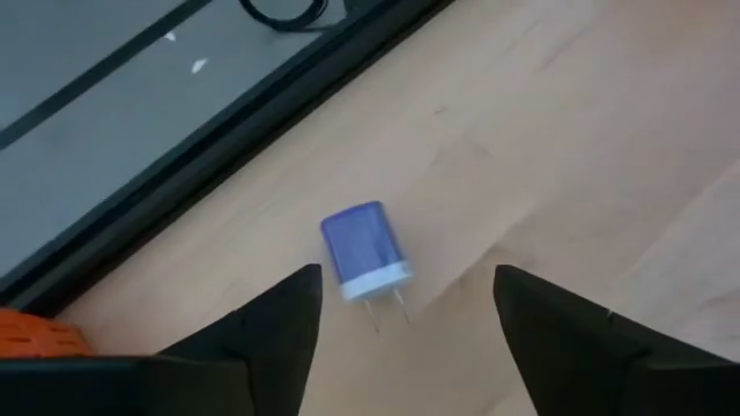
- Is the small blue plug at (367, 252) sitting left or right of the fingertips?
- The small blue plug at (367, 252)? left.
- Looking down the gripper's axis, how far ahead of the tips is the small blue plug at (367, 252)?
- 30 millimetres in the pointing direction.
